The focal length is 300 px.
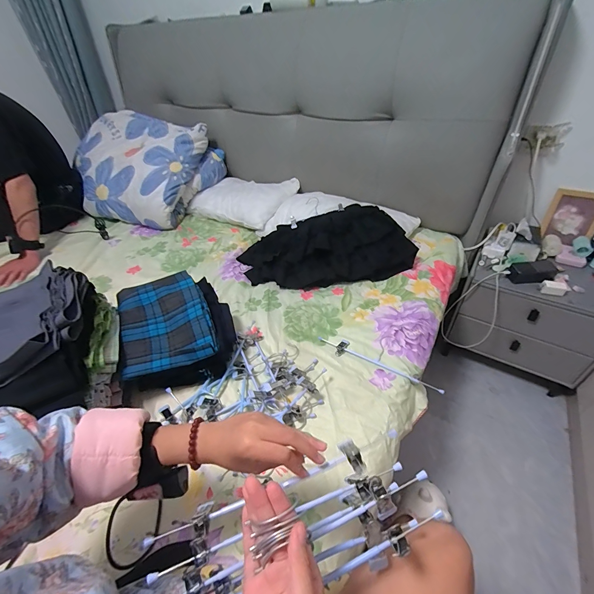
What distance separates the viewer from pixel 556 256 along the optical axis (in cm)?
102.4

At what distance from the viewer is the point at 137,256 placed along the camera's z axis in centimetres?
113.4

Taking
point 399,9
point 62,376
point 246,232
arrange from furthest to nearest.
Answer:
point 246,232, point 399,9, point 62,376

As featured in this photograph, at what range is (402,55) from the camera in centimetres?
90.1

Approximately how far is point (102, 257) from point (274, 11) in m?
1.086

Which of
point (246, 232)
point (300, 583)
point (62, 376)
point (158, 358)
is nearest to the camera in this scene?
point (300, 583)

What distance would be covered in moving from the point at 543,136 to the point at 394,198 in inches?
18.19

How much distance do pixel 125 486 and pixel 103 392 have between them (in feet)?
0.881

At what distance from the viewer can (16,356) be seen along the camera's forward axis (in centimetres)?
46.6

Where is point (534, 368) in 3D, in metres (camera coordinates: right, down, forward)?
(0.820, 0.248, 1.049)

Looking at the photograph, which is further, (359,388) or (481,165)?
(481,165)

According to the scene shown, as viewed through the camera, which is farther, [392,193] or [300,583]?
[392,193]

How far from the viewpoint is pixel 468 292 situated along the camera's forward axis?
1.014 meters

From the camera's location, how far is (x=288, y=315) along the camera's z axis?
85.9 centimetres

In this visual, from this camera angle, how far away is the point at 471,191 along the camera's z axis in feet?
3.285

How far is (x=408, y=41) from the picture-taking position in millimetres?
883

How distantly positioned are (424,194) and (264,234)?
1.925 ft

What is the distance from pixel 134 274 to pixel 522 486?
4.521 feet

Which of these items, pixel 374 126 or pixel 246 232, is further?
pixel 246 232

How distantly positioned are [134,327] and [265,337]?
1.013 ft

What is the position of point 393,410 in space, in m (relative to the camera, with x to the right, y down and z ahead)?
(0.197, 0.231, 0.619)

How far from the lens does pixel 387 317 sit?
82.3 cm

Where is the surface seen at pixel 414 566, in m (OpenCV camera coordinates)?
(0.129, 0.298, 0.335)
